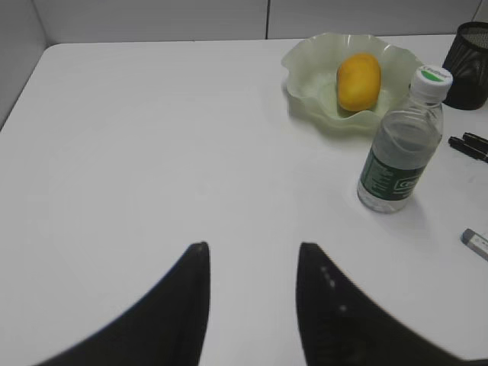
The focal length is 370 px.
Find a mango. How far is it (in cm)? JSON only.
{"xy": [360, 72], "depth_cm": 53.5}
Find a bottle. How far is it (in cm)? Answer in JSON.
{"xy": [409, 135], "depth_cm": 35.2}
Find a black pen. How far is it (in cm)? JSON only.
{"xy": [456, 142], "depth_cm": 50.4}
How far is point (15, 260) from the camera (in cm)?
38.1
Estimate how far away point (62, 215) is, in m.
0.419
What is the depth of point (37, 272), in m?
0.373
